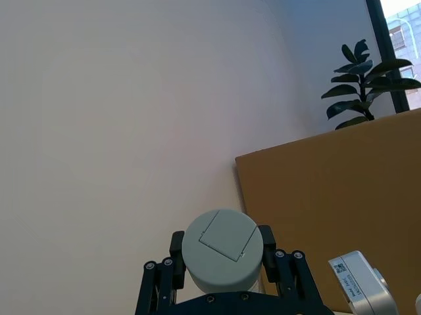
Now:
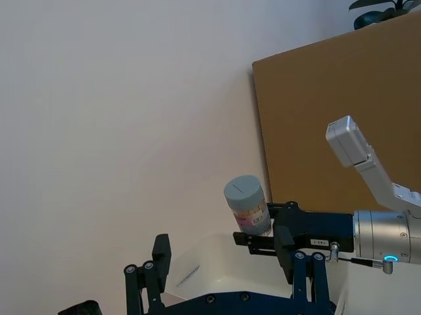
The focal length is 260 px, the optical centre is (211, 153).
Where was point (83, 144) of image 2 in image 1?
[62, 267]
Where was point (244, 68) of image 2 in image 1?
[228, 162]
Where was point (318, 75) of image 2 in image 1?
[296, 170]
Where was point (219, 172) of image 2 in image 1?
hidden
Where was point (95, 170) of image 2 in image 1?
[71, 294]
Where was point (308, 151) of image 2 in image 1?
[295, 244]
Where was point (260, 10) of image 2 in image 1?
[240, 108]
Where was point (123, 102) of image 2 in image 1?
[106, 216]
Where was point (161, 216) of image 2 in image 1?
out of view
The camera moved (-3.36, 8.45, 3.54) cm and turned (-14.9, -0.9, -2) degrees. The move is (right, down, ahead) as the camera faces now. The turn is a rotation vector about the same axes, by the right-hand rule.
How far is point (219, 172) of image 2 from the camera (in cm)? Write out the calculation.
Same point in image 1: hidden, so can't triangulate
Estimated depth ≈ 75.4 cm
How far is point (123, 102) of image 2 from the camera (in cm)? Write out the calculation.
Same point in image 1: (106, 216)
Lens distortion: small
Corrected for the turn = (106, 216) rotated by (14.9, 0.9, 2) degrees = (112, 144)
Disparity in y = 144 - 102 = 42 px
Pixels from centre = 144 - 153 = -9 px
Depth = (focal length · move down - pixels from centre · move ahead) / disparity = (260 · 8.45 - (-9) · 3.54) / 42 = (2197 - (-31.86)) / 42 = 2228.86 / 42 = 53.1 cm
